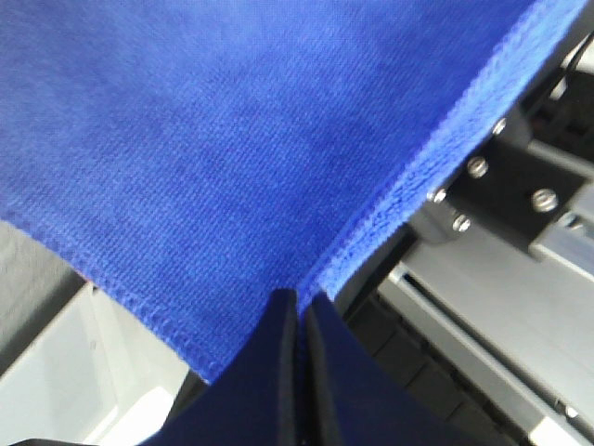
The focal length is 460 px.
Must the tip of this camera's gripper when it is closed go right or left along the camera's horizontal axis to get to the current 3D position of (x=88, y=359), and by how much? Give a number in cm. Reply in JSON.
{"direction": "left", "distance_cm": 38.2}

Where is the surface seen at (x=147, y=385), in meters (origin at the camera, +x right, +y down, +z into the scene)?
(-0.237, 0.291, 0.739)

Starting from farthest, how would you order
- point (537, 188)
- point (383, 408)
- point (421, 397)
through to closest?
point (421, 397) > point (537, 188) > point (383, 408)

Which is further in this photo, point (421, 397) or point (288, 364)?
point (421, 397)

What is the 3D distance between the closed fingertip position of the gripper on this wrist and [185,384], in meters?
0.217

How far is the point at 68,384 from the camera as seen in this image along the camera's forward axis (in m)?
0.838

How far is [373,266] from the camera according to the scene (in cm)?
36.8

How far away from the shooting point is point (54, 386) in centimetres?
85.6

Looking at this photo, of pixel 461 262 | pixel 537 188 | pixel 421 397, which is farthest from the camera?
pixel 461 262

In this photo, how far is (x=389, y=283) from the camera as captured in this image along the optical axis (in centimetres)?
41.8

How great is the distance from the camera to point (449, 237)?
0.917 feet

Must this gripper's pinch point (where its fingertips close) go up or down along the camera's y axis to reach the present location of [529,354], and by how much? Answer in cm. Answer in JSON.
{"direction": "down", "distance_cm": 6.8}

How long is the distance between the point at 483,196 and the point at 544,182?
30 millimetres

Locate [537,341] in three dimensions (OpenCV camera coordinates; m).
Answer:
(0.159, 0.091, 0.303)

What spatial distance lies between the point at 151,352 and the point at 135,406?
89 millimetres

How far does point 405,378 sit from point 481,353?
0.264 ft

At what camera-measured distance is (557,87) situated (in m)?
0.325

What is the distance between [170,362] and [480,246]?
1.903 feet

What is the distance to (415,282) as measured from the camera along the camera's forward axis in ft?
1.310

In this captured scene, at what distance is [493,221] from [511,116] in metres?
0.059

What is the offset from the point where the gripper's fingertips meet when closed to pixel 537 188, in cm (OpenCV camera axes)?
(11.5, -3.9, 9.9)

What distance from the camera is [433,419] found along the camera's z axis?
0.065m

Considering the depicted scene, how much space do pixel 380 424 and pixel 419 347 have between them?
288 mm

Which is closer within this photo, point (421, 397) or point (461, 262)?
point (421, 397)

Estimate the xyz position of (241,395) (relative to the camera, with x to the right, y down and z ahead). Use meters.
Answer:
(-0.008, 0.030, 0.072)

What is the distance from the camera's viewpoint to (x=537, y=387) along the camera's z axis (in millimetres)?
316

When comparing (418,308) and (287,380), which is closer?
(287,380)
